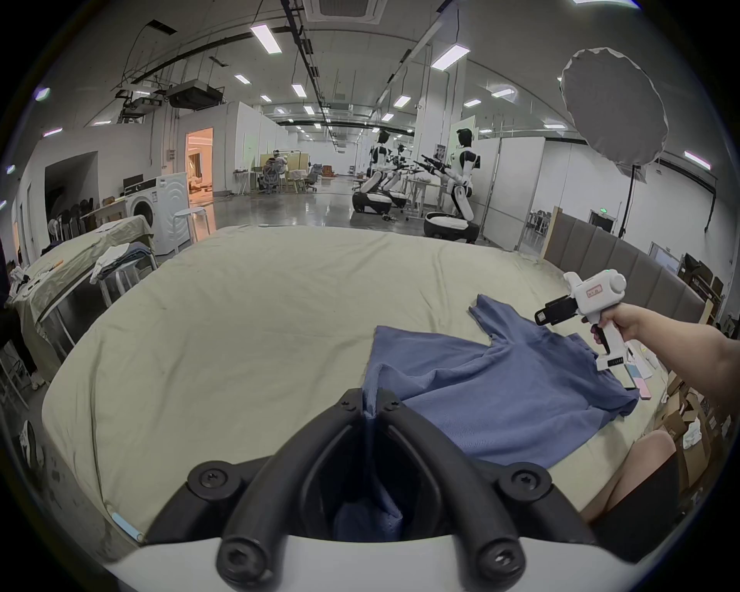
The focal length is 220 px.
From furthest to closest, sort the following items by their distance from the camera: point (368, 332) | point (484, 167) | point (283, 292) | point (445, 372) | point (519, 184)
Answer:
point (484, 167) > point (519, 184) > point (283, 292) > point (368, 332) > point (445, 372)

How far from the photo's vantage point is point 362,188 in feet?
12.048

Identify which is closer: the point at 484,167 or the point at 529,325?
the point at 529,325

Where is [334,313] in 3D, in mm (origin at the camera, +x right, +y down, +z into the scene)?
(-71, 34, 431)

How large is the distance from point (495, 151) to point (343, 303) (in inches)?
152.77

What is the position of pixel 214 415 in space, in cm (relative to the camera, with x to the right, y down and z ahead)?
(-20.2, 15.4, 20.8)

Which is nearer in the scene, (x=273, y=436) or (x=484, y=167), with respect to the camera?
(x=273, y=436)

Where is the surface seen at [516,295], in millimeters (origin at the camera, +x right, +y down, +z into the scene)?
(480, -4, 615)

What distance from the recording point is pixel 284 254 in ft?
2.181

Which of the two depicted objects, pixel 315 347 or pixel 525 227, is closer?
pixel 315 347

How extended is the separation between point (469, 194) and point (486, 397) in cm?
293.4

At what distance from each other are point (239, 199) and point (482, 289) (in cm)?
641.2

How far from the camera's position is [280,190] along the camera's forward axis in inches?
234.46

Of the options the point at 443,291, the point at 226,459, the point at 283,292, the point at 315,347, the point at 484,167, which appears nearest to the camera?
the point at 226,459

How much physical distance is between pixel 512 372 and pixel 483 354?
0.210 feet

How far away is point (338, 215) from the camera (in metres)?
3.585

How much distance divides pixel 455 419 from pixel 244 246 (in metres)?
0.822

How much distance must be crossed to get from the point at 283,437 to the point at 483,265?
88.7 cm

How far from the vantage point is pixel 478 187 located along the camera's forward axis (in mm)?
3304

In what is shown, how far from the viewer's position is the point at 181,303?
15.22 inches

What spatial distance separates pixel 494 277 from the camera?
0.723 meters

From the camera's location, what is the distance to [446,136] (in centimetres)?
476.0

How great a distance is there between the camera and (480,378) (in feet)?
0.957
